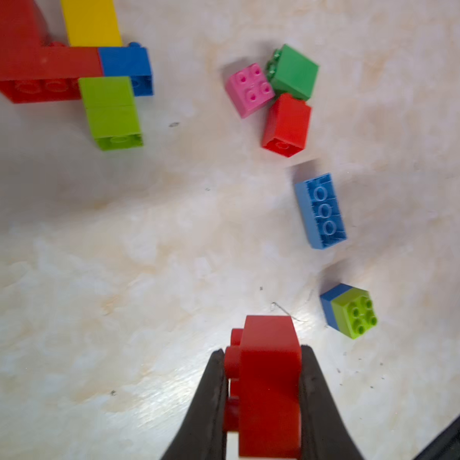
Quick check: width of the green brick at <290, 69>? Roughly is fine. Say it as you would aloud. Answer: Five centimetres.
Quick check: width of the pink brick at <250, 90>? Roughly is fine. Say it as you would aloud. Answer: Four centimetres.
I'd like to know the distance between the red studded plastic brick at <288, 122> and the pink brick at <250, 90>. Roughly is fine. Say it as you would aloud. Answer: Four centimetres.
